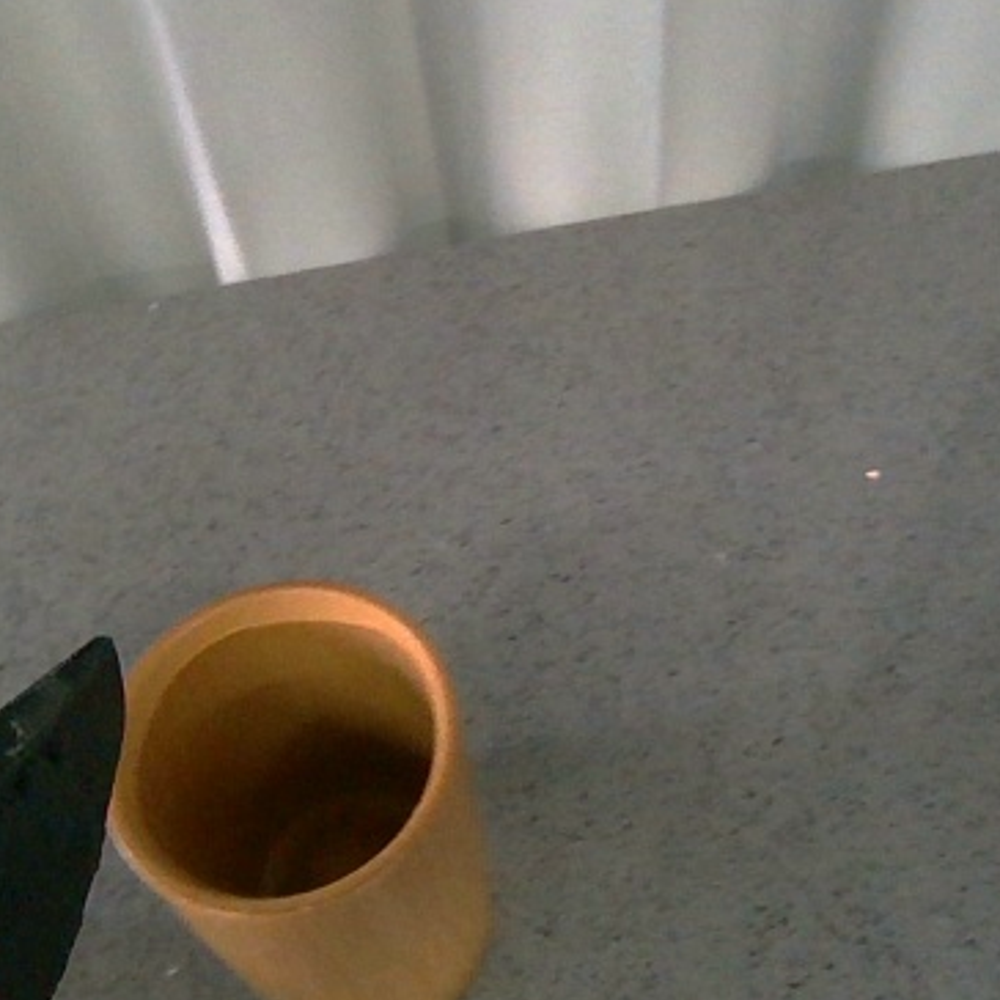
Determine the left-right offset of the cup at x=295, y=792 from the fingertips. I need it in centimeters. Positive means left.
5.8
